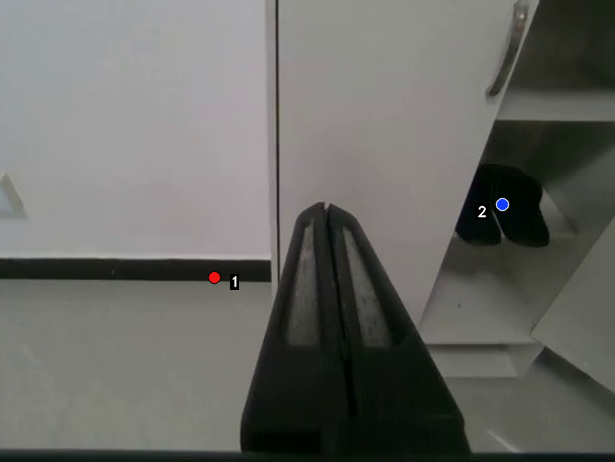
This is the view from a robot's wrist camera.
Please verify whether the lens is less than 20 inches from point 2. No
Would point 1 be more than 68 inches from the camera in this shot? No
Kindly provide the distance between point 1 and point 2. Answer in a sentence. My estimate is 27.3 inches.
